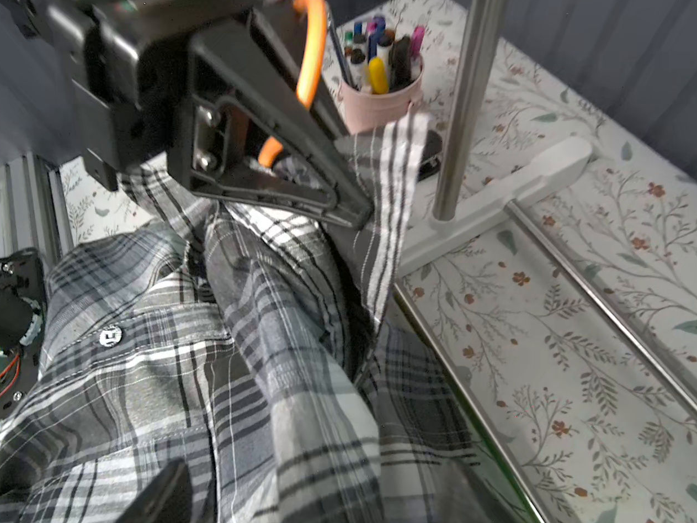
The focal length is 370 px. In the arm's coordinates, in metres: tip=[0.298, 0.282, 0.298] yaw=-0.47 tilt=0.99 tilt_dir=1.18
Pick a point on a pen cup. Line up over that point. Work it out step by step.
Pen cup: pixel (371, 111)
Going straight down, the gripper lands at: (322, 482)
Gap right in the image ≈ 0.033 m
Gap up in the image ≈ 0.341 m
Image right, in the arm's axes = (cos(yaw), sin(yaw)) = (cos(-0.47), sin(-0.47)) = (0.892, -0.453)
Image up, in the arm's axes = (-sin(yaw), cos(yaw)) = (0.453, 0.892)
Move = gap right · image right + gap up · image up = 0.033 · (0.892, -0.453) + 0.341 · (0.453, 0.892) = (0.184, 0.289) m
Target = tip + move = (0.298, 0.282) + (0.184, 0.289) = (0.482, 0.571) m
Length of the move = √(0.184² + 0.289²) = 0.343 m
Lined up already (within 0.02 m)? 0.343 ≥ 0.02, so no
